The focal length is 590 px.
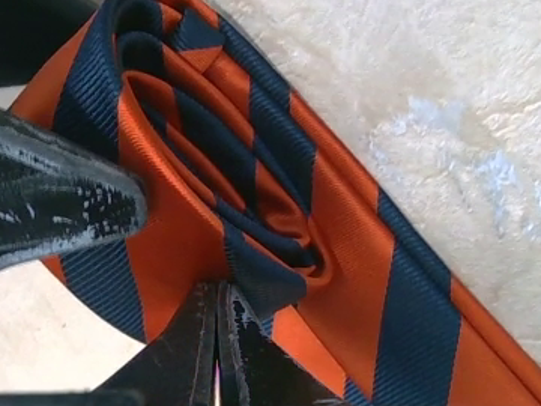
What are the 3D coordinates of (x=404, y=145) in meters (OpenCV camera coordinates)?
(0.033, -0.014, 0.151)

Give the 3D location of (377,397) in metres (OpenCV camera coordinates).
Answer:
(0.029, 0.052, 0.159)

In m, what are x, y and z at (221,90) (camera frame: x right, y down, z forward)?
(-0.013, -0.028, 0.151)

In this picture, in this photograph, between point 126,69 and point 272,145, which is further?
point 272,145

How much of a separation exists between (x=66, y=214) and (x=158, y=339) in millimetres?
30

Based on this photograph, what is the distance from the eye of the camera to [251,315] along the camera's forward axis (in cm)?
12.0

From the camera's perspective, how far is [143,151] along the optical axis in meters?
0.118

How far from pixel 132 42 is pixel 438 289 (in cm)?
9.4

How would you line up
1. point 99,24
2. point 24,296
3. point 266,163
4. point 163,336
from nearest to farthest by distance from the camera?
point 163,336 → point 99,24 → point 266,163 → point 24,296

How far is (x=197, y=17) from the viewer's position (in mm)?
152

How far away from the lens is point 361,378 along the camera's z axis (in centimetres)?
16.0

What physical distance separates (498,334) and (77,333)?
14.2cm

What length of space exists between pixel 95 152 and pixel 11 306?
0.129 meters

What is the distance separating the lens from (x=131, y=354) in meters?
0.204

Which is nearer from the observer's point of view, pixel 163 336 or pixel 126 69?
pixel 163 336

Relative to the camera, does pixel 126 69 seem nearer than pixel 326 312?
Yes

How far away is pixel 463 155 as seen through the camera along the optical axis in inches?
5.76

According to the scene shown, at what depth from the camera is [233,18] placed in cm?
15.9

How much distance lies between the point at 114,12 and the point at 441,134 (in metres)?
0.082

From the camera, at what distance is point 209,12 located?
155 millimetres

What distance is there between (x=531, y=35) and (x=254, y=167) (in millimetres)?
68

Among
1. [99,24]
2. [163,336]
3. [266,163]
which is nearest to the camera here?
[163,336]

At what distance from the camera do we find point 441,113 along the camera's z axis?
146mm
